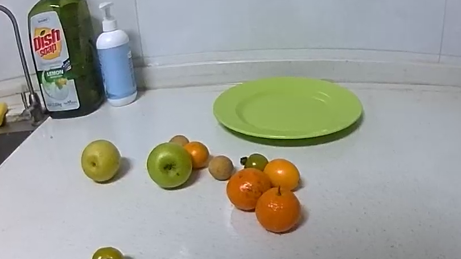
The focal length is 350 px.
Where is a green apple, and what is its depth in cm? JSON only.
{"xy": [169, 167], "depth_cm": 36.5}
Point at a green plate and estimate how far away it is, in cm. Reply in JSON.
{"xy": [287, 107], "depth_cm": 54.7}
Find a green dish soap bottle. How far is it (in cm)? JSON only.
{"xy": [62, 43], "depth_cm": 48.2}
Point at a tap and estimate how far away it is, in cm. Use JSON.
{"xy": [31, 97], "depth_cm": 56.0}
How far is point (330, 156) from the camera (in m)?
0.438
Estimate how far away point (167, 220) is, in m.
0.338
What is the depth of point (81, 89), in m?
0.538
